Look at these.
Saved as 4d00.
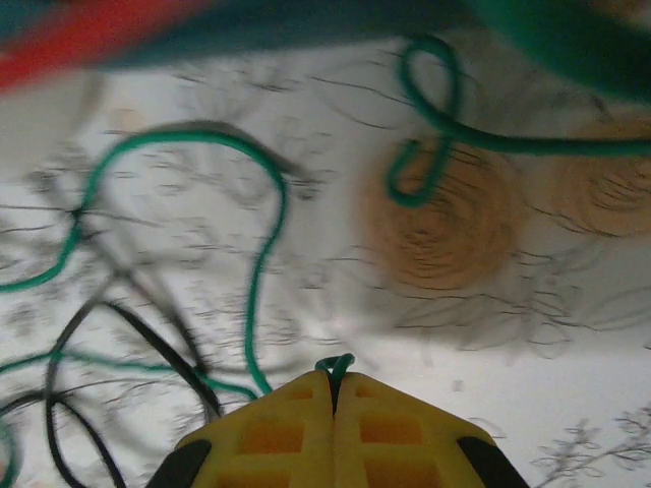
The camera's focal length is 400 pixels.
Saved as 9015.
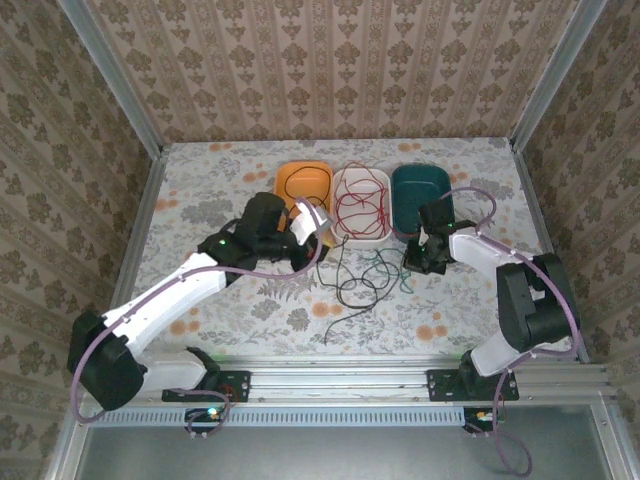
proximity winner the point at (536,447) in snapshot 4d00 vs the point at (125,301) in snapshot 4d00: the point at (536,447) in snapshot 4d00
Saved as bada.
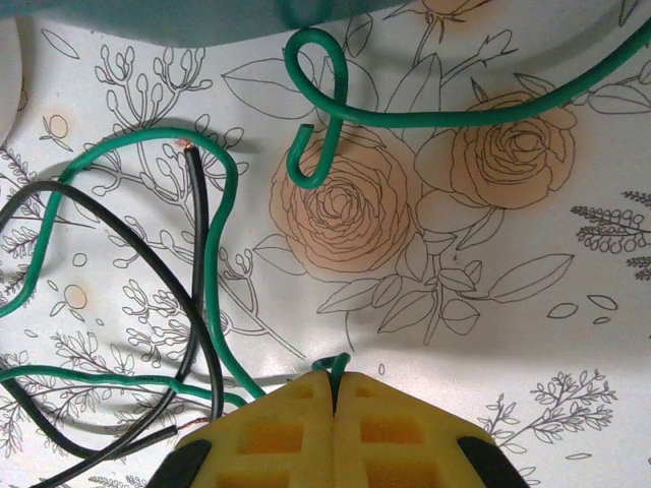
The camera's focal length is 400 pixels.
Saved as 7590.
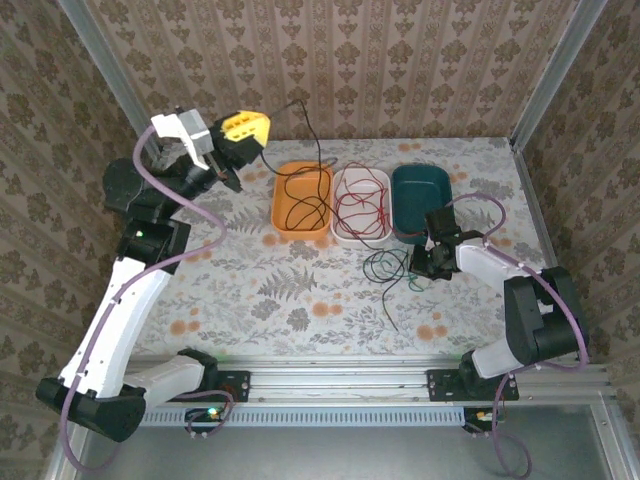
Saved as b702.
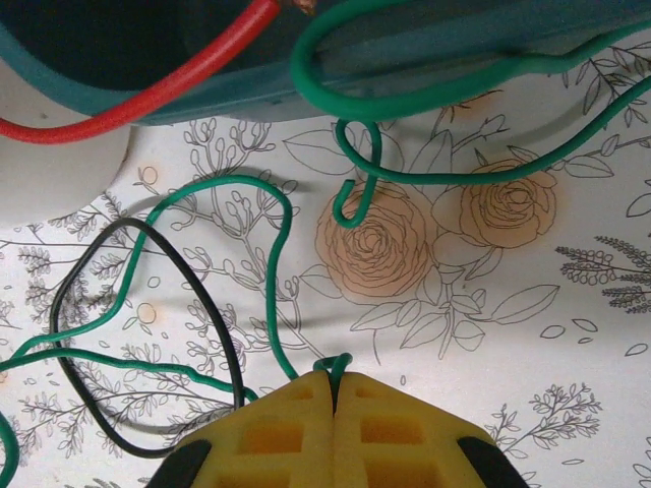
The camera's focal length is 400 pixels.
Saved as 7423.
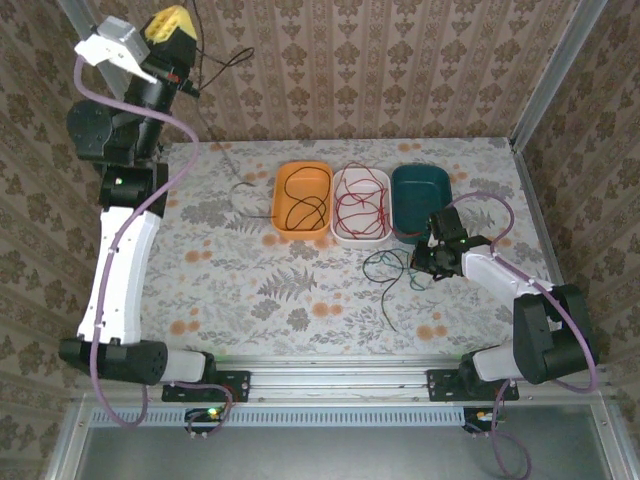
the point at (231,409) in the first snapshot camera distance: 133 mm
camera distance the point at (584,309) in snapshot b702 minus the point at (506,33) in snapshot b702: 60 mm
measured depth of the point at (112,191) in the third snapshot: 118 mm
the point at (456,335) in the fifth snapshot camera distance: 124 mm
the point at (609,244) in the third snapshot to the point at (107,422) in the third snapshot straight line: 165 mm
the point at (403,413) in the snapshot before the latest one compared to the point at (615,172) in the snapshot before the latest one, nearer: the point at (403,413) in the snapshot before the latest one
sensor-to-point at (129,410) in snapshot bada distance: 137 mm
